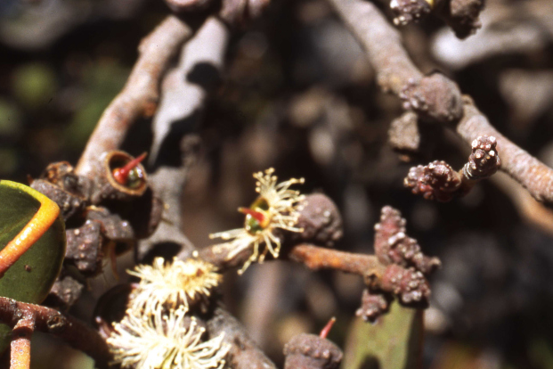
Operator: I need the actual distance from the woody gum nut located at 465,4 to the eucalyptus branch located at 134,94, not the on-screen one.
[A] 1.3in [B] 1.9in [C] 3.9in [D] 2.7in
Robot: B
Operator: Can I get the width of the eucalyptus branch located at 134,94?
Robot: 0.2in.
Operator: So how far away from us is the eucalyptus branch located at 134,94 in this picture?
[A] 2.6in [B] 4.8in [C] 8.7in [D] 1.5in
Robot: B
